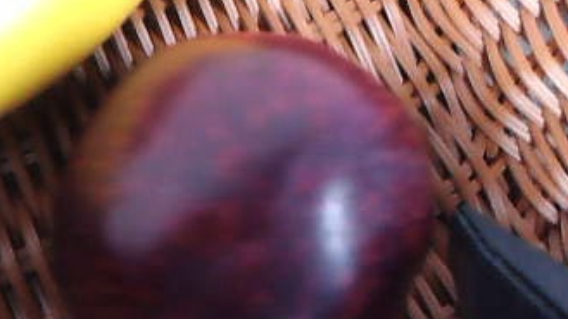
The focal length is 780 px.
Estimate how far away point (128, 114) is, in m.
0.118
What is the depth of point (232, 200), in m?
0.106
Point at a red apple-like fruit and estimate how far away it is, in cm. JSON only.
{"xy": [242, 233], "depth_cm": 10.5}
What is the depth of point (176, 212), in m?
0.108
